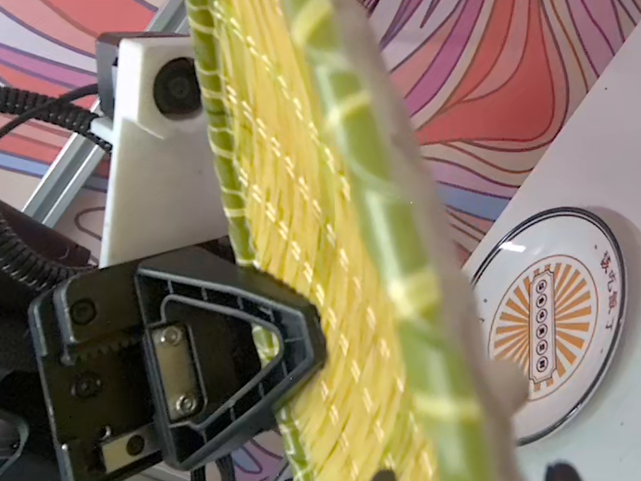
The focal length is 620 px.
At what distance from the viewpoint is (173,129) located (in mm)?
236

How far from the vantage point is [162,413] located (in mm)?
217

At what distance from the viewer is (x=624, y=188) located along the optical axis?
1.675 ft

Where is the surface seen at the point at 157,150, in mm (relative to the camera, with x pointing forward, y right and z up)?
(237, -55, 31)

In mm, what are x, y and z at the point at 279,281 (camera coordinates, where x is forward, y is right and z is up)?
(191, -10, -10)

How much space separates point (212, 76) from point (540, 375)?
1.302ft

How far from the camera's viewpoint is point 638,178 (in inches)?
19.66

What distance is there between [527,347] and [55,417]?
0.399m

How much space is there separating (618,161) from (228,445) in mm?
459

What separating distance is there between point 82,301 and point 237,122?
7.1 cm

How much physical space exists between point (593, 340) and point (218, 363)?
35.1 centimetres

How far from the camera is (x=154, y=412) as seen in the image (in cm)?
22.3

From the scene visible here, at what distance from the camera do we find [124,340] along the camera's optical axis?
0.733 ft

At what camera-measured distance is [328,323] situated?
164 millimetres

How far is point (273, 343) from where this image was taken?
0.663 ft

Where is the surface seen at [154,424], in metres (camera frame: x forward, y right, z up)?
(0.225, -0.049, -0.053)

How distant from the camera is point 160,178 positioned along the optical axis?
24.0 centimetres
